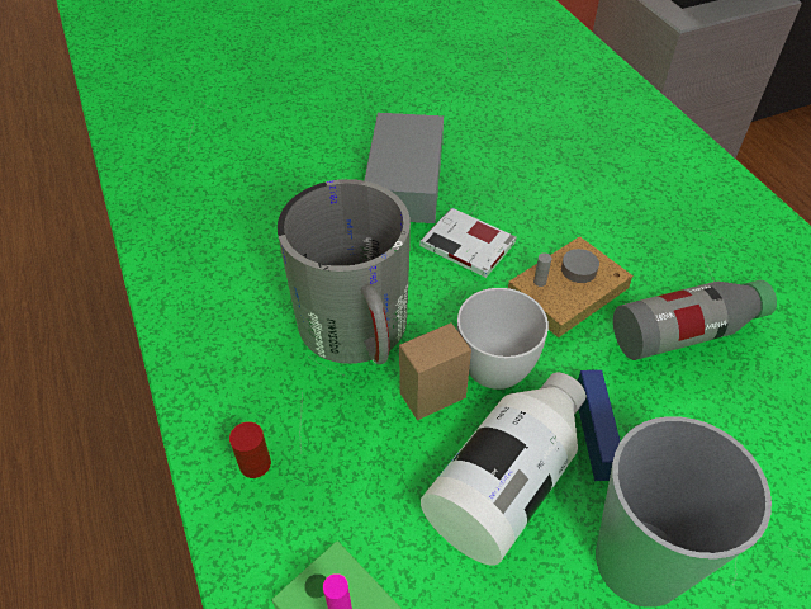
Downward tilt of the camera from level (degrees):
50
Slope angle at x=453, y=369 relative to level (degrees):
90
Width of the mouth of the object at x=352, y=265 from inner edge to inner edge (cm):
9
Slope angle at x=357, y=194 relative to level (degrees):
89
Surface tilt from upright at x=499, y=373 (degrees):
6
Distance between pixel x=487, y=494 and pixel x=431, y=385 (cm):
10
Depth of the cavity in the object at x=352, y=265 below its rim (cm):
11
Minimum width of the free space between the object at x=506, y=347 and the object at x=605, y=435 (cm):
3
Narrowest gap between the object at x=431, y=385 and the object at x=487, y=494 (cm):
3
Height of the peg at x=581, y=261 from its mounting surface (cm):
1
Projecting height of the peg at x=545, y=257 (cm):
3
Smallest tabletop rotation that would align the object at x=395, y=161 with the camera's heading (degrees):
5
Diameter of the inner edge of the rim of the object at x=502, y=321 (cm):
6
